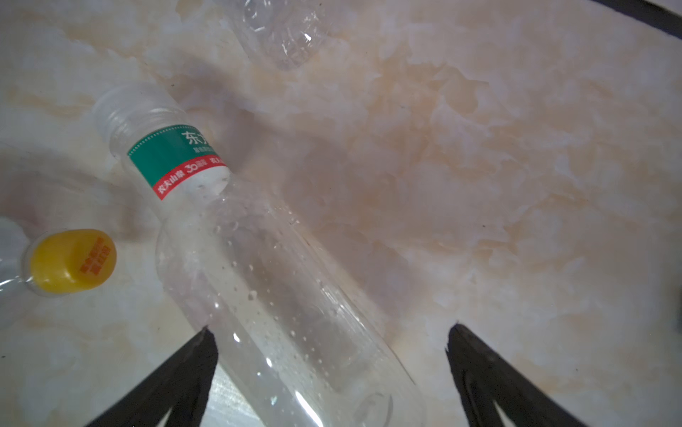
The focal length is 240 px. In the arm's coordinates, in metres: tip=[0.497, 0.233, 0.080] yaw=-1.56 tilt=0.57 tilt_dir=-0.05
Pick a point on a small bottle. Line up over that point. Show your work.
Small bottle: pixel (65, 263)
Where the gripper would land: (325, 293)
Error right in the picture ≈ -0.128 m
Error up in the picture ≈ 0.026 m
Picture right, in the arm's axes = (cos(yaw), sin(yaw)) = (cos(-1.56), sin(-1.56)) = (0.011, -1.000)
Picture up, in the arm's axes = (-sin(yaw), cos(yaw)) = (1.000, 0.011)
Move = error right × picture right + error up × picture up = -0.128 × (0.011, -1.000) + 0.026 × (1.000, 0.011) = (0.025, 0.128) m
Target = tip + move = (0.497, 0.233) + (0.025, 0.128) = (0.522, 0.361) m
Length of the move = √(0.025² + 0.128²) = 0.130 m
Lined up before the move (within 0.02 m)? 0.130 ≥ 0.02, so no
